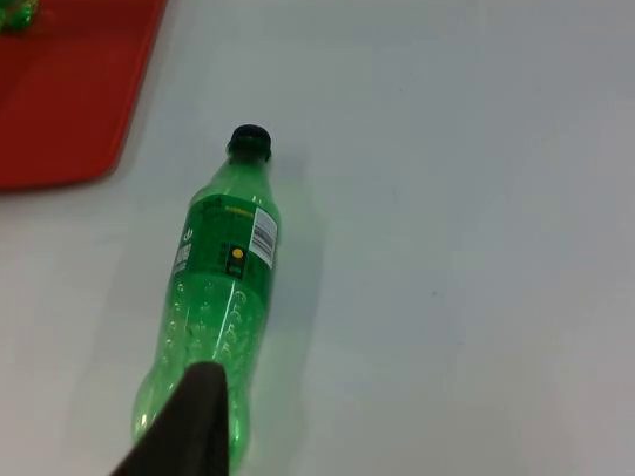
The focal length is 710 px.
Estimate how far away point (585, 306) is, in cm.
44.5
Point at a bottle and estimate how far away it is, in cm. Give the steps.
Pixel: (221, 276)
Opposite edges: (172, 277), (268, 303)
Apparent span = √((268 - 172)² + (303 - 277)²) = 99 px
Physical span ≈ 5.8 cm
Depth = focal length × physical span / apparent span = 710 × 5.8 / 99 = 41.6 cm
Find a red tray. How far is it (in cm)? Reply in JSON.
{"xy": [28, 109], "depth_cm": 58.8}
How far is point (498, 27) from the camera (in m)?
0.630
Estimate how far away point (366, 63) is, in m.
0.608
